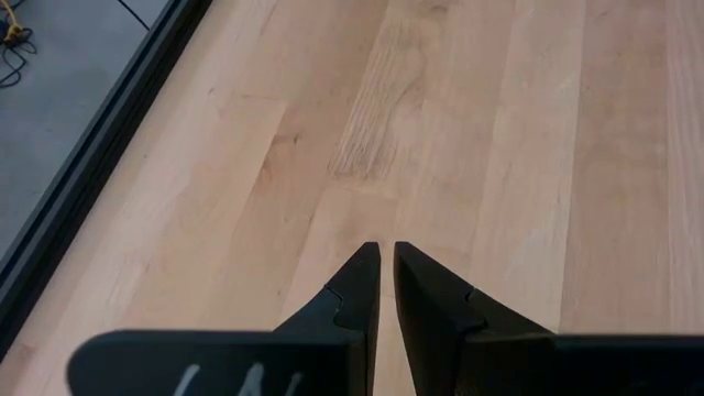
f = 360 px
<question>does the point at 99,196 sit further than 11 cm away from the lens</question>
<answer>yes</answer>
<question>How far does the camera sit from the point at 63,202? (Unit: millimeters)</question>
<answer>234 mm or so.</answer>
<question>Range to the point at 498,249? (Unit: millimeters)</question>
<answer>Close to 194 mm.</answer>
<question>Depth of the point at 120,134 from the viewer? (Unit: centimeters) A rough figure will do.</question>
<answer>I'd say 26 cm.</answer>
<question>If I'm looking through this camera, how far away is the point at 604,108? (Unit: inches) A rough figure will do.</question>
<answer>Maybe 9 in.</answer>
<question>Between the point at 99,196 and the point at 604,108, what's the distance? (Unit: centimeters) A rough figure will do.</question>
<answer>About 34 cm apart.</answer>
